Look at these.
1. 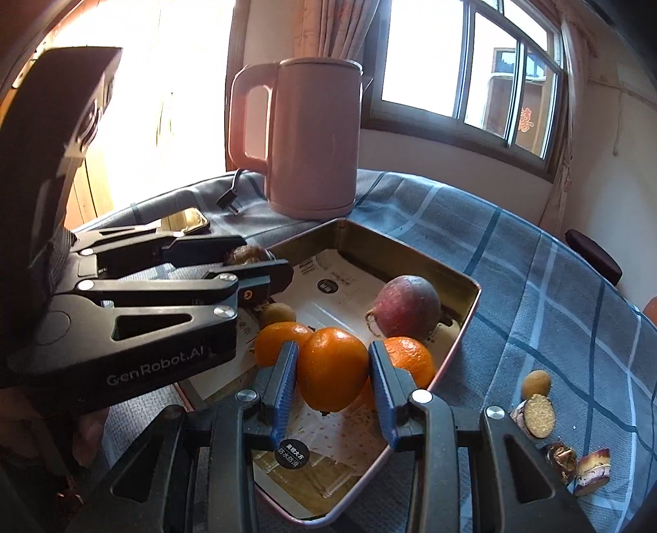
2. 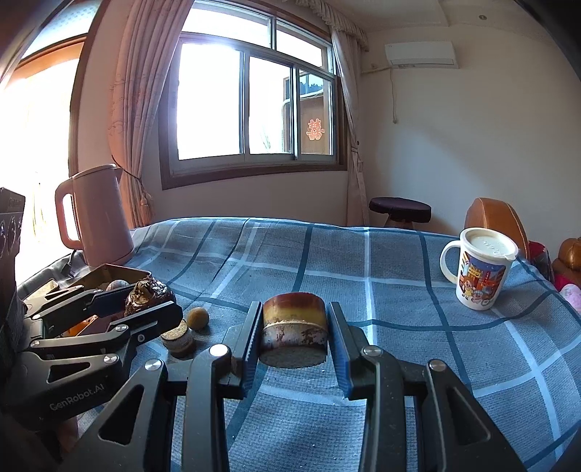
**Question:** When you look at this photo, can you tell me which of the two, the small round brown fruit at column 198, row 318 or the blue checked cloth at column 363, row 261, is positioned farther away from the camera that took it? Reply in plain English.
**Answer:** When the small round brown fruit at column 198, row 318 and the blue checked cloth at column 363, row 261 are compared by camera distance, the farther is the blue checked cloth.

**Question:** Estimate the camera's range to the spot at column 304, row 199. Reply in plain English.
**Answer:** Seen from the camera, the spot at column 304, row 199 lies at a depth of 1914 millimeters.

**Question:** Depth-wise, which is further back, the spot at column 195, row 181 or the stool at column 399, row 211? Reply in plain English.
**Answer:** Of the spot at column 195, row 181 and the stool at column 399, row 211, the more distant from the viewpoint is the stool at column 399, row 211.

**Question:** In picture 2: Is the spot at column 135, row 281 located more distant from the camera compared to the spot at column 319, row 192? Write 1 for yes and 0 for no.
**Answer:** 0

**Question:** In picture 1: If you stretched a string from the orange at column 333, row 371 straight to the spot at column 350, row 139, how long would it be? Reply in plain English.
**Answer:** In the real scene, the orange at column 333, row 371 and the spot at column 350, row 139 are separated by 315 millimeters, point to point.

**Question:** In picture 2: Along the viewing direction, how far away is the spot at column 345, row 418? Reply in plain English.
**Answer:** Relative to the camera, the spot at column 345, row 418 sits at a depth of 133 millimeters.

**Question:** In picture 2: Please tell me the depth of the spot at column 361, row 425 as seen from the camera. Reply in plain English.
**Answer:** The estimated depth of the spot at column 361, row 425 from the camera is 123 millimeters.

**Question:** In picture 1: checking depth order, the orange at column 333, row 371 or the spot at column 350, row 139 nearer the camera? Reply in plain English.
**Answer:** Measured from the camera, the closer of the orange at column 333, row 371 and the spot at column 350, row 139 is the orange at column 333, row 371.

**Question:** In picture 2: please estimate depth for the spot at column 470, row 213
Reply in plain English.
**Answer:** From the look of it, the spot at column 470, row 213 is 1244 millimeters from the camera.

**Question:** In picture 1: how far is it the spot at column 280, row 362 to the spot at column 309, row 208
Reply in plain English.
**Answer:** The spot at column 280, row 362 and the spot at column 309, row 208 sit about 272 millimeters from each other.

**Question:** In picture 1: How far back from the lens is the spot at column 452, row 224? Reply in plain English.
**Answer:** The estimated depth of the spot at column 452, row 224 from the camera is 316 millimeters.

